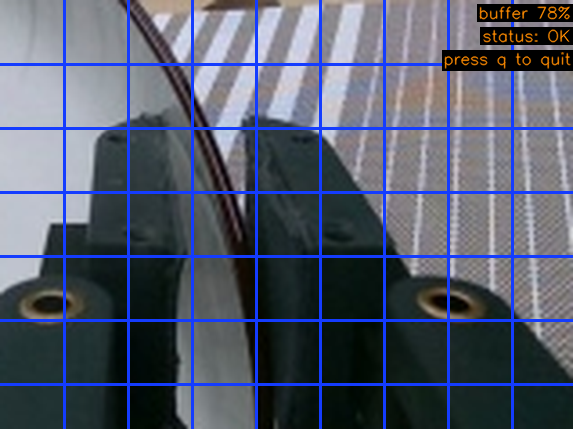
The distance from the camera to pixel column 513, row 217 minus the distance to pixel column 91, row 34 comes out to 193 mm.
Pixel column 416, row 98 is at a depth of 366 mm.
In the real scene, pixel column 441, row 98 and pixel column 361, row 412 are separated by 298 mm, point to point.
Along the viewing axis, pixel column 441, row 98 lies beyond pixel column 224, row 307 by 269 mm.
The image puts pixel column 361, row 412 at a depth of 80 mm.
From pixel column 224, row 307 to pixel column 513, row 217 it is 229 mm.
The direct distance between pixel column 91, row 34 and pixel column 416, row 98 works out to 268 mm.
